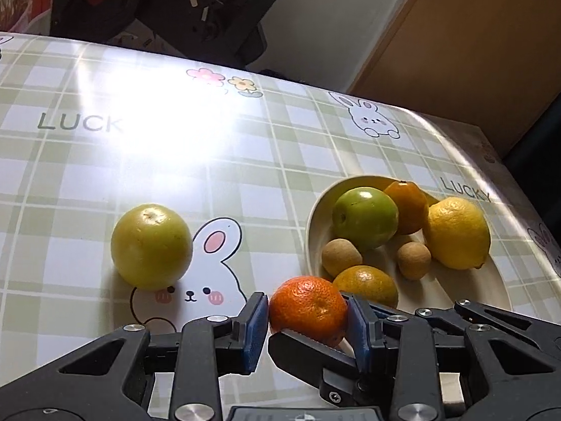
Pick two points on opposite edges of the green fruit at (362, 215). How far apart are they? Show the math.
Real size ≈ 4.7 cm
Opposite edges: (337, 200), (393, 234)
Size in the image = √((393 − 337)² + (234 − 200)²) = 66 px
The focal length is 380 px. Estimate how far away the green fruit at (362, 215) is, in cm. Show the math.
Depth = focal length × real size ÷ size in the image = 380 × 4.7 ÷ 66 = 27.1 cm
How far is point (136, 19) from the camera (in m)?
0.958
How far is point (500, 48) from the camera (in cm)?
51.3
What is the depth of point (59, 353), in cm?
15.0
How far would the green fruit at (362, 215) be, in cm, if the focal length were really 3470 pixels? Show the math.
Depth = focal length × real size ÷ size in the image = 3470 × 4.7 ÷ 66 = 247.1 cm
